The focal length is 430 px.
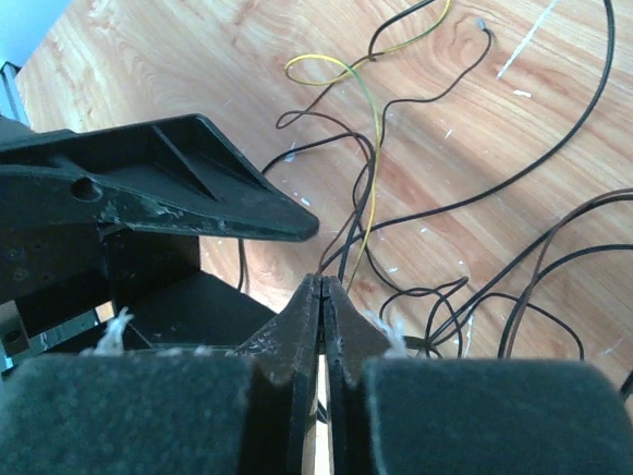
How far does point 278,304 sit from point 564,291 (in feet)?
0.566

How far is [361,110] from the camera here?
29.6 cm

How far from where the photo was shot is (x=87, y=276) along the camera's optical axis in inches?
7.40

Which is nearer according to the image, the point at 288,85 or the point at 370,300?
the point at 370,300

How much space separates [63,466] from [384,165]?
0.262 m

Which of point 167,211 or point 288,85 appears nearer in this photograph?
point 167,211

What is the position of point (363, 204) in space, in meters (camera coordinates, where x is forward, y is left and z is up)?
(0.277, -0.031, 0.022)

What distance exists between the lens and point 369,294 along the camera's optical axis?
0.851ft

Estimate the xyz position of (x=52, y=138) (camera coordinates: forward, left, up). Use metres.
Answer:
(0.139, 0.087, 0.032)

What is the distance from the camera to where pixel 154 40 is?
0.449 meters

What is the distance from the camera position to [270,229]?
14.3cm

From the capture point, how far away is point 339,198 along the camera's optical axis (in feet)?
0.941

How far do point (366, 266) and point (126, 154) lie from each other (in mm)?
157

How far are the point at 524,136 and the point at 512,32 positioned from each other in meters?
0.072

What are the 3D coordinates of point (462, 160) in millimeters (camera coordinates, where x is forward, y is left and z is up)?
(251, -87, 46)

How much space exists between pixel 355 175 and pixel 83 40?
1.490 ft

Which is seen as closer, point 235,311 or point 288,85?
point 235,311

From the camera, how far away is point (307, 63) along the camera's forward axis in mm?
331

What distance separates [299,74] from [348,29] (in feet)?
0.164

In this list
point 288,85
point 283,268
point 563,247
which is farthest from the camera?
point 288,85

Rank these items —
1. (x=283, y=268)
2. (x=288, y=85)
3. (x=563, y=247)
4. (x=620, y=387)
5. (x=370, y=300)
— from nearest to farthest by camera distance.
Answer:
(x=620, y=387), (x=563, y=247), (x=370, y=300), (x=283, y=268), (x=288, y=85)

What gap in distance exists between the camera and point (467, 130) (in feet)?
0.831

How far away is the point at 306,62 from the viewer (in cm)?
33.2
